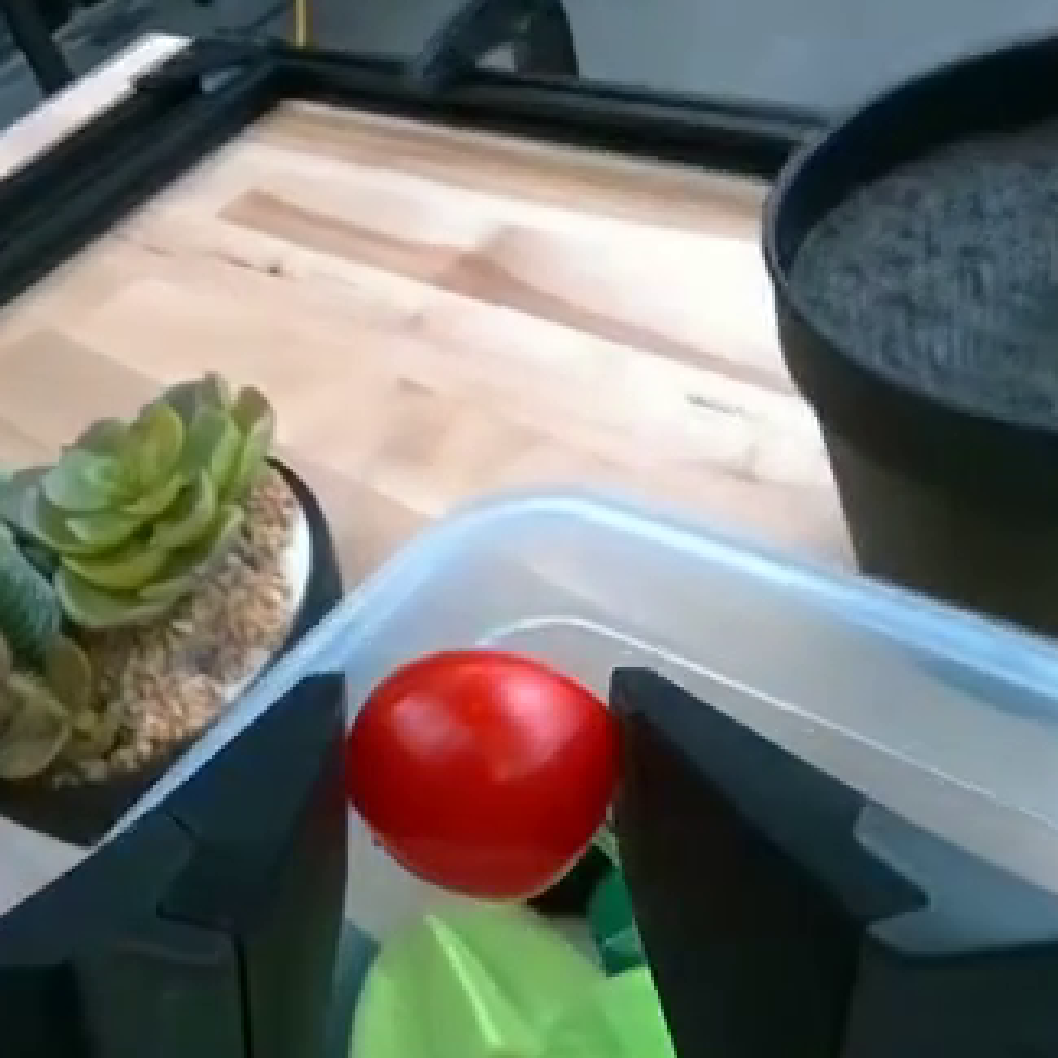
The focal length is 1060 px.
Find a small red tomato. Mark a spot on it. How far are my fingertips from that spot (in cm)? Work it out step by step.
Where the fingertips would meet: pixel (494, 714), depth: about 10.9 cm
Small red tomato: pixel (483, 740), depth: about 9.6 cm
Ahead = object depth - fingertip depth = 9.6 - 10.9 = -1.3 cm
Right of the fingertips: about -0.2 cm
Down from the fingertips: about 0.0 cm
Total distance = sqrt(ahead^2 + right^2 + down^2) = sqrt((-1.3)^2 + (-0.2)^2 + 0.0^2) = 1.3 cm
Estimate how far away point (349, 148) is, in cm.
49.2
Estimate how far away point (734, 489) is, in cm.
28.7
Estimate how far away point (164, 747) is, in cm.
20.9
